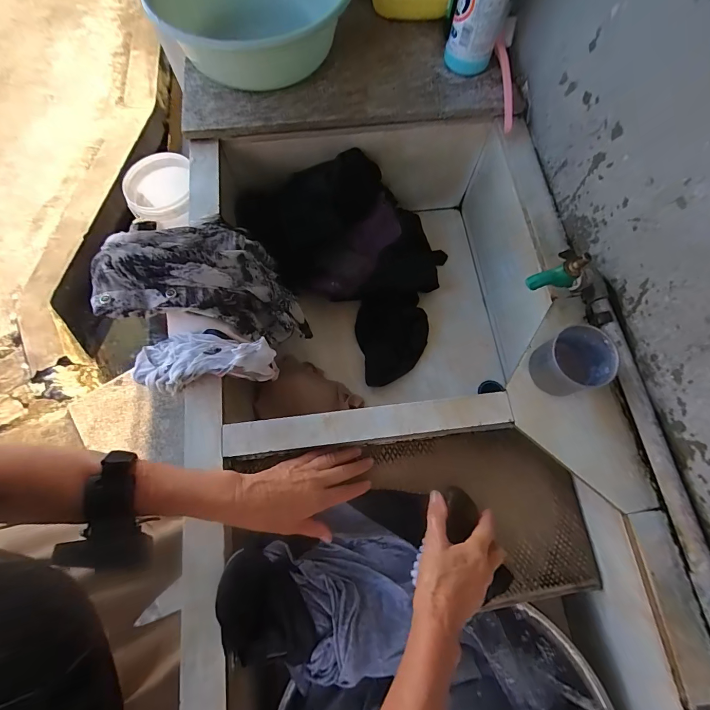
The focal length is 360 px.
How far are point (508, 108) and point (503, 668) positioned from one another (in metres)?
0.769

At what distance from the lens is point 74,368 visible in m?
1.286

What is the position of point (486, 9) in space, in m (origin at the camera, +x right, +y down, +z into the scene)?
(0.184, -0.481, 0.507)

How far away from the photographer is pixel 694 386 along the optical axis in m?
0.356

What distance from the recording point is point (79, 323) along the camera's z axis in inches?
57.37

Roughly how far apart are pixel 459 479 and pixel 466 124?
55.5 cm

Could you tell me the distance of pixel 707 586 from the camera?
345 millimetres

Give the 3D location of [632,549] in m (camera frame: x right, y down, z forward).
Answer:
(0.306, 0.214, 0.401)

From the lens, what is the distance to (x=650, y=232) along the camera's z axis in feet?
1.267

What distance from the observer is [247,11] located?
688mm

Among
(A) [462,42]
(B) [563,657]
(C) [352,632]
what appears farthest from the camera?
(A) [462,42]

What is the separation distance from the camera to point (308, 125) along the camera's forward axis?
56.0cm

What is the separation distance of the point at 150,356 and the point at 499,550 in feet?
1.548

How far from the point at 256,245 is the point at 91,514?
0.347 m

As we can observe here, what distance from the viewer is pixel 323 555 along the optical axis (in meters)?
0.418

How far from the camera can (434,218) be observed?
0.759m

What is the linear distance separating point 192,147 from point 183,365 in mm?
364

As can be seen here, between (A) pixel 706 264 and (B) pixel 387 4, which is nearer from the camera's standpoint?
(A) pixel 706 264

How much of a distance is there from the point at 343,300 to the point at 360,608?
0.491 meters

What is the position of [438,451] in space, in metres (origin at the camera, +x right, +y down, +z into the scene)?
(0.112, 0.129, 0.489)

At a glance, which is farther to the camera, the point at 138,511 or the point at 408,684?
the point at 138,511

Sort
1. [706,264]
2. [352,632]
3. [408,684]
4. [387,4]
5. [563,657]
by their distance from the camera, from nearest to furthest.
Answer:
[408,684], [706,264], [352,632], [563,657], [387,4]

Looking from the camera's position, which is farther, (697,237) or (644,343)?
(644,343)
